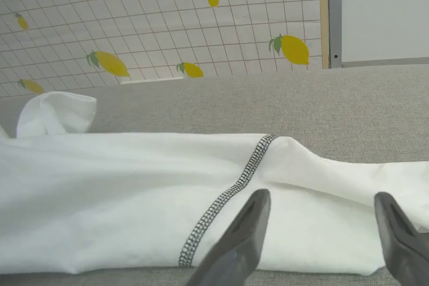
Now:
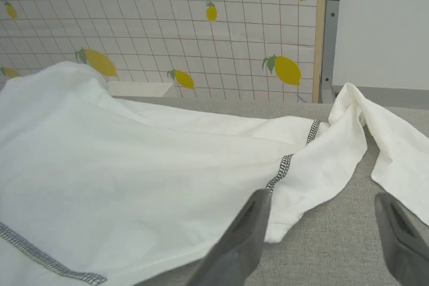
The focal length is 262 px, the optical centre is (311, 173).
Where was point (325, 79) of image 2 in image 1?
[334, 56]
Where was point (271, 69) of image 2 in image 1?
[278, 50]
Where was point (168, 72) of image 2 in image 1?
[177, 65]
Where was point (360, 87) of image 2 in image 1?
[373, 61]
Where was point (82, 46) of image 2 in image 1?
[92, 49]
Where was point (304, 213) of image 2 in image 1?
moved
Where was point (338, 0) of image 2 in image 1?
out of view
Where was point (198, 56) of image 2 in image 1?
[204, 46]
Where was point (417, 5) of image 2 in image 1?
out of view
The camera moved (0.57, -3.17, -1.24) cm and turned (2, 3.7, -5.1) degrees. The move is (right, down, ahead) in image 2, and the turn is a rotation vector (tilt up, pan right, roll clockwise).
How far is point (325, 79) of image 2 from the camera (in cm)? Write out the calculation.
In image 1: (334, 56)
Lens distortion: small
Without the rotation = (334, 56) rotated by (-2, -3.7, 5.1) degrees = (327, 69)
Parallax in y = 69 − 79 = -10 px
Pixels from centre = 69 − 173 = -104 px
Depth = (focal length × move down − pixels from centre × move ahead) ÷ parallax = (262 × (-3.17) − (-104) × (-1.24)) ÷ (-10) = (-830.54 − 128.96) ÷ (-10) = -959.5 ÷ (-10) = 96.0 cm
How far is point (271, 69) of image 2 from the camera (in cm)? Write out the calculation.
In image 1: (278, 50)
Lens distortion: small
Without the rotation = (278, 50) rotated by (-2, -3.7, 5.1) degrees = (272, 57)
Parallax in y = 57 − 69 = -12 px
Pixels from centre = 57 − 173 = -116 px
Depth = (focal length × move down − pixels from centre × move ahead) ÷ parallax = (262 × (-3.17) − (-116) × (-1.24)) ÷ (-12) = (-830.54 − 143.84) ÷ (-12) = -974.38 ÷ (-12) = 81.2 cm
